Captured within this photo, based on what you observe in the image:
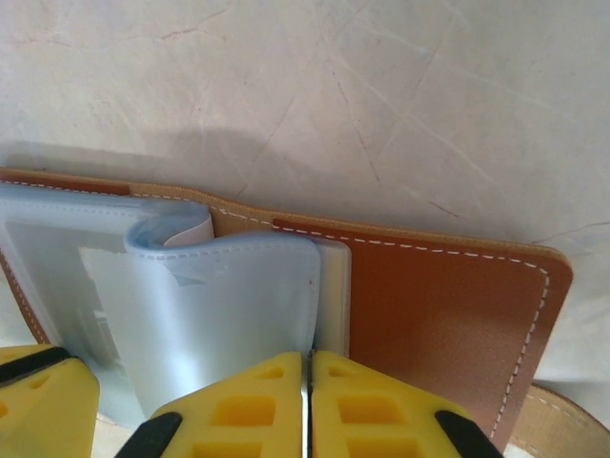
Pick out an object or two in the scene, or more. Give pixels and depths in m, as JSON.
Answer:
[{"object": "curled page", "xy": [239, 304], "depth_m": 0.087}]

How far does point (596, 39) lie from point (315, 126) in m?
0.050

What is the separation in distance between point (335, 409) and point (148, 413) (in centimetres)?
8.7

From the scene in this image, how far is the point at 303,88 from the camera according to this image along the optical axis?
0.078 metres

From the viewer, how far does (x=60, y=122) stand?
0.330ft

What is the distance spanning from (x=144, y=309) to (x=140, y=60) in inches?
2.35

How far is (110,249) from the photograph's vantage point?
0.309 ft

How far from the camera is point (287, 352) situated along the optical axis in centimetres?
8.9

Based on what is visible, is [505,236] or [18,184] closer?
[505,236]

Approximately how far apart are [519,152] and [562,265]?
0.025 m

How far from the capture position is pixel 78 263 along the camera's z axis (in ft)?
0.331

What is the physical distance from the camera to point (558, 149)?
0.225 ft

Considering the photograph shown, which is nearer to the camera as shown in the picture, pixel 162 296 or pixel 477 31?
pixel 477 31

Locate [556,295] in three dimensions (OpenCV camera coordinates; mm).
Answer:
(53, 13, 77)

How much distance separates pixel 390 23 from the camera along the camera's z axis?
68 mm

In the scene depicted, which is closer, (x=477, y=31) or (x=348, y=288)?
(x=477, y=31)

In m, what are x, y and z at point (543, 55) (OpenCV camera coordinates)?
(0.041, -0.030, 0.063)

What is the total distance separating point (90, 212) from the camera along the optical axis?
9.2cm
